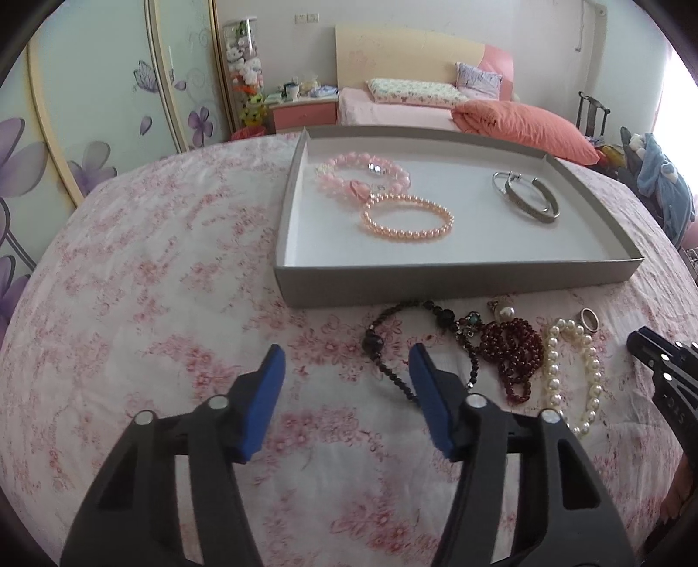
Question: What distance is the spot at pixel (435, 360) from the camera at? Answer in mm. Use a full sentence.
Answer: In camera coordinates, the spot at pixel (435, 360) has a depth of 132 millimeters.

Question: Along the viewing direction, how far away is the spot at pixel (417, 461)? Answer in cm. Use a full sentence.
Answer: The spot at pixel (417, 461) is at a depth of 10.0 centimeters.

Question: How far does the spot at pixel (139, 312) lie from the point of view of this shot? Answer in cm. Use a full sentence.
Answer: From where the picture was taken, the spot at pixel (139, 312) is about 14.9 centimeters away.

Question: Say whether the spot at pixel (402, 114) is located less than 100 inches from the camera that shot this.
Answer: yes

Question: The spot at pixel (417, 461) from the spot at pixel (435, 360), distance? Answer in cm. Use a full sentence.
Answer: A straight line from the spot at pixel (417, 461) to the spot at pixel (435, 360) would be 5.3 centimeters long.

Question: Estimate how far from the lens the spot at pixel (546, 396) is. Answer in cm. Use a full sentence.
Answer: Measured from the camera, the spot at pixel (546, 396) is 11.1 centimeters away.

